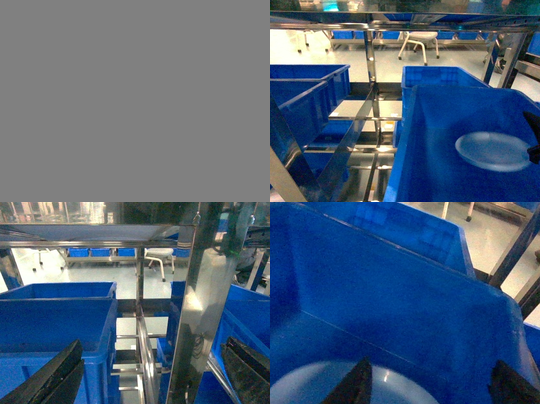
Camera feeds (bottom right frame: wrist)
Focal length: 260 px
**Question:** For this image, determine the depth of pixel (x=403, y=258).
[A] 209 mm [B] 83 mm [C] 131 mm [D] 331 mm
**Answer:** [D]

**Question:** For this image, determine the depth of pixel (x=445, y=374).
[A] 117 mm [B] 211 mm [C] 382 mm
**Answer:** [C]

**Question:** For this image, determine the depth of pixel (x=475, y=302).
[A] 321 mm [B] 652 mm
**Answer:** [A]

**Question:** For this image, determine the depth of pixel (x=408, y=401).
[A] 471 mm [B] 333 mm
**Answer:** [B]

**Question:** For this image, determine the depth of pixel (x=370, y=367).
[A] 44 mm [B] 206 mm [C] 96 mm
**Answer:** [C]

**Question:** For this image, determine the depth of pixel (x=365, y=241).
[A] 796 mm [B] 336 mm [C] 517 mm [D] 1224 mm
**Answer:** [B]

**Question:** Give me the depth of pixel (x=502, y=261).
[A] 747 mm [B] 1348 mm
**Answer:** [A]

